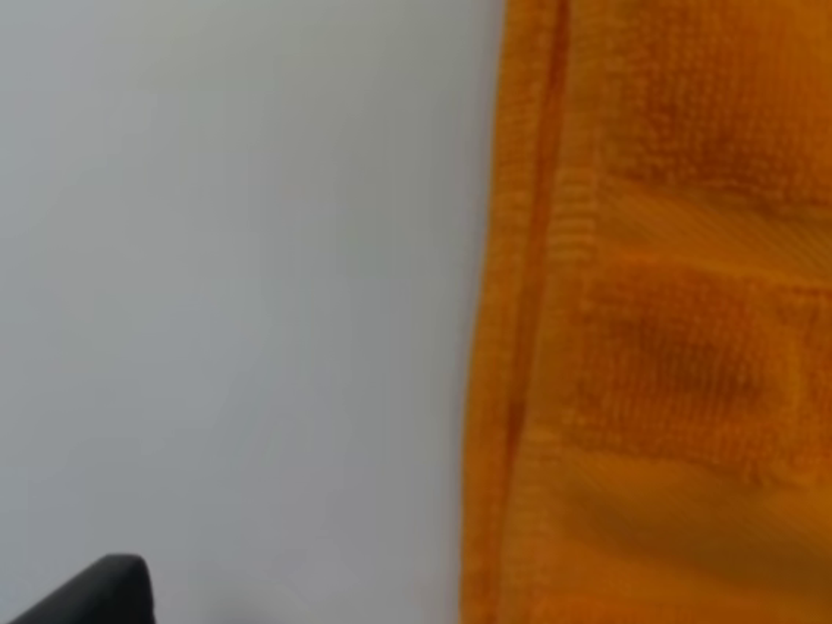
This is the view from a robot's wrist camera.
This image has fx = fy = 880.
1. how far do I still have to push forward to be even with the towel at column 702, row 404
0.8 in
